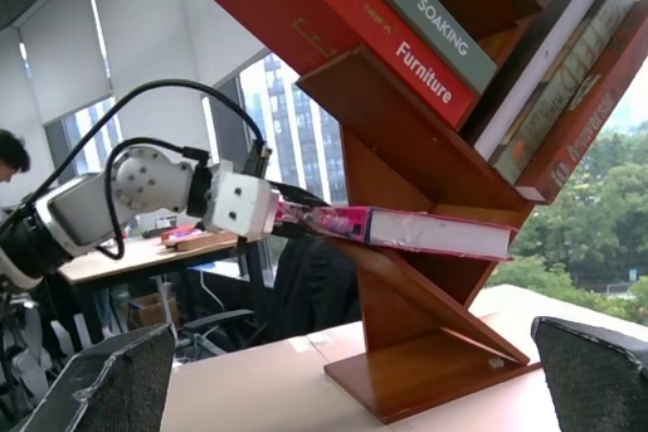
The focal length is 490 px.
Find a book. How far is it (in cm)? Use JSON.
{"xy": [569, 140], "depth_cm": 44.0}
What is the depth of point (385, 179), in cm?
59.2
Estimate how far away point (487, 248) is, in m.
0.397
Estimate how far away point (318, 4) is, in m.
0.361
